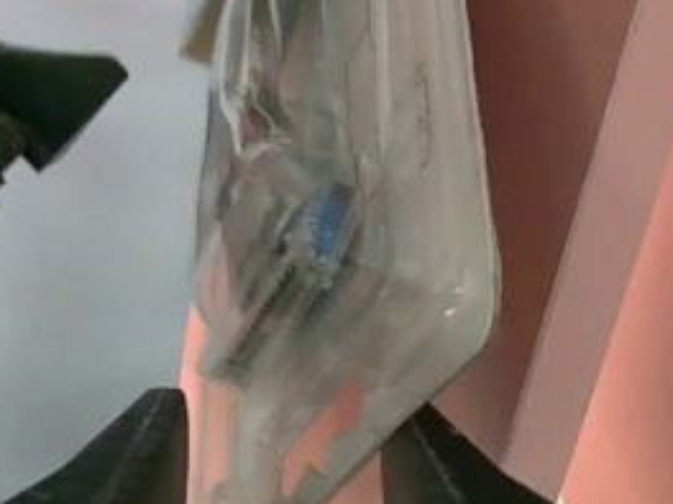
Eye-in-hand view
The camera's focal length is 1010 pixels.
viewer distance to pixel (479,318): 11.1 cm
measured distance pixel (37,228) to pixel (490,492): 78.7 cm
pixel (651,338)/pixel (648,83) closer to camera: pixel (648,83)
pixel (400,466) compared to pixel (37,228), nearer: pixel (400,466)
pixel (42,24) distance from viewpoint: 77.1 cm
pixel (42,24)–pixel (648,83) distance: 69.0 cm
pixel (490,492) camera distance: 9.8 cm
distance from pixel (479,318) to pixel (400,466): 2.3 cm
